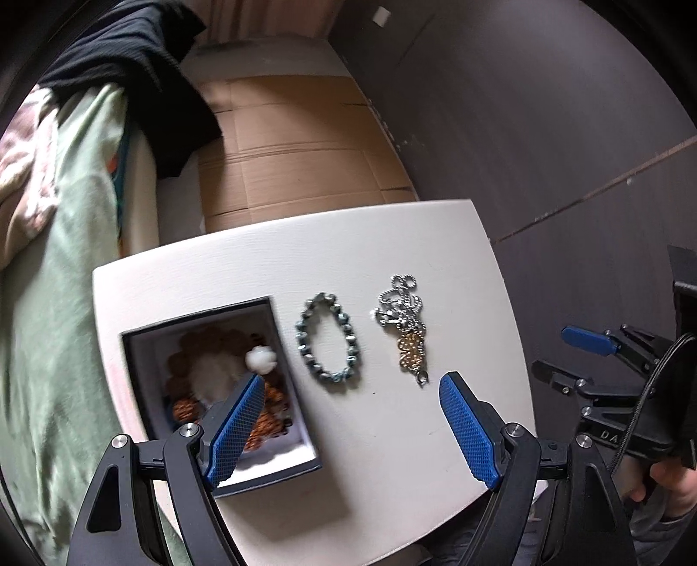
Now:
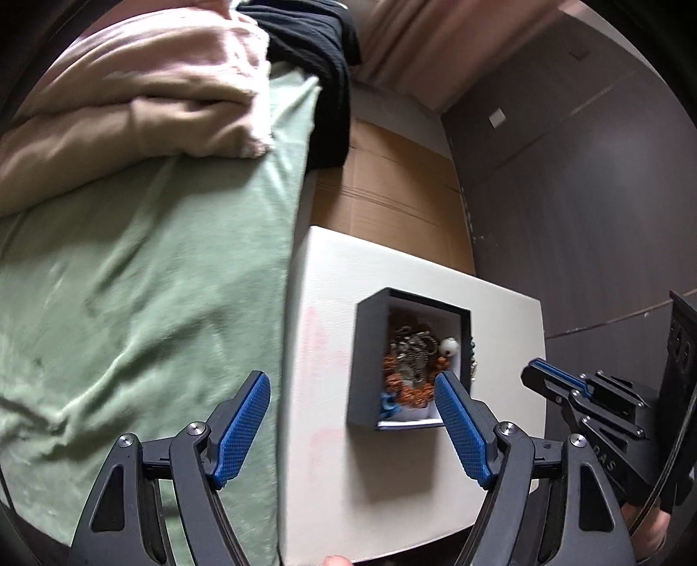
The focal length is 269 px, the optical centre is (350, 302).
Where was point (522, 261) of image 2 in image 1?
[458, 153]
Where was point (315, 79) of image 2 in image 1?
[106, 88]
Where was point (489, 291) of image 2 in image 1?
[367, 220]
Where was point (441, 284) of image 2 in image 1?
[267, 250]
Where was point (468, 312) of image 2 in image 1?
[267, 302]
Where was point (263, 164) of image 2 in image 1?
[52, 228]
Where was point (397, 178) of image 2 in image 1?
[287, 119]
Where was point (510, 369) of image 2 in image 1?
[440, 321]
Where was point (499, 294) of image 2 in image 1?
[389, 217]
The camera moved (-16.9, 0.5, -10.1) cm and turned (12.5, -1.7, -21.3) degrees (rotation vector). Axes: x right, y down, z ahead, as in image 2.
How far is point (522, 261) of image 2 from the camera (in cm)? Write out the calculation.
Same point in image 1: (458, 153)
Lens distortion: too large to triangulate
Depth: about 81.4 cm
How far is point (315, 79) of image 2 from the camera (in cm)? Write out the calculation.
Same point in image 1: (106, 88)
Lens distortion: too large to triangulate
Depth: about 35.7 cm
